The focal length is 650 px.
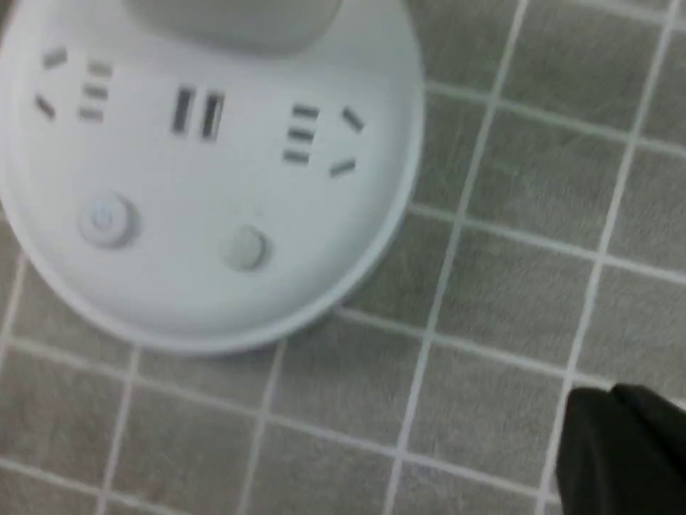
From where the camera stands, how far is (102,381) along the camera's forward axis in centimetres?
22.4

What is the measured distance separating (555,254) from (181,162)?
12.6 cm

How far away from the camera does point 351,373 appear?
220mm

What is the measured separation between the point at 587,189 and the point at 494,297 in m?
0.049

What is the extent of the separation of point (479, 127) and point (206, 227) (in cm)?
9.7

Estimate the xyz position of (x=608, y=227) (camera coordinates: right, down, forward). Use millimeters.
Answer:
(90, -10, 218)

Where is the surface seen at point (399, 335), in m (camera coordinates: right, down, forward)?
(0.019, 0.026, 0.220)

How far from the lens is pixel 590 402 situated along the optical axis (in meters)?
0.110

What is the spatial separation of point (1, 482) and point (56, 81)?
0.444 ft

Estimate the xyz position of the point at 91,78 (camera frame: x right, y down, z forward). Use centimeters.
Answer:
(-7.6, -5.4, 19.9)

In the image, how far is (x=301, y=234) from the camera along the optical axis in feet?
0.651

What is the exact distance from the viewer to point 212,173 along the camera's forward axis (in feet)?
0.650

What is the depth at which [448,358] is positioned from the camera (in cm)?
21.9

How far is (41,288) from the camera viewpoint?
0.741 ft

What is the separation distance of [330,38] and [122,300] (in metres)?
0.101

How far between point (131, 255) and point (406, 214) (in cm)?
9.0

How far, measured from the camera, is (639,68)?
8.59 inches

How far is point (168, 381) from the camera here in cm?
22.3
